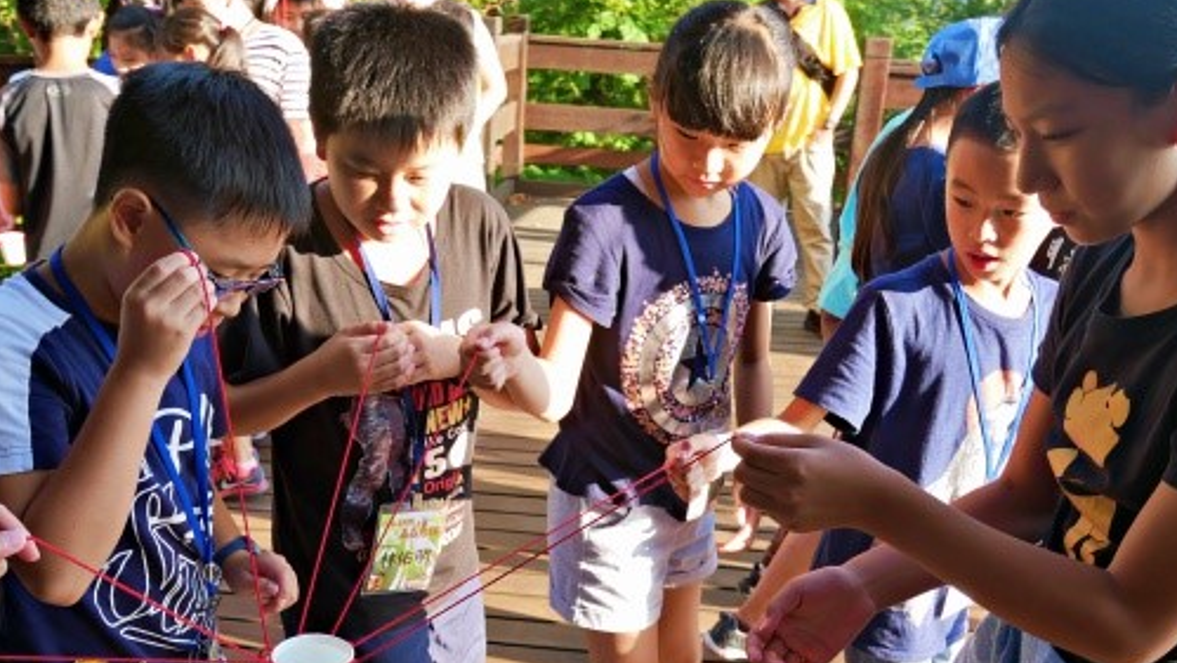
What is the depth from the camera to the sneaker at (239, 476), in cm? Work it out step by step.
Edge pixels: (216, 481), (268, 481)
Real span parallel to the image plane ≈ 17.2 cm
Span in the image = 268 - 216 = 52 px
Focal length ≈ 1390 px
Depth = focal length · real span / span in the image = 1390 · 17.2 / 52 = 459.8 cm
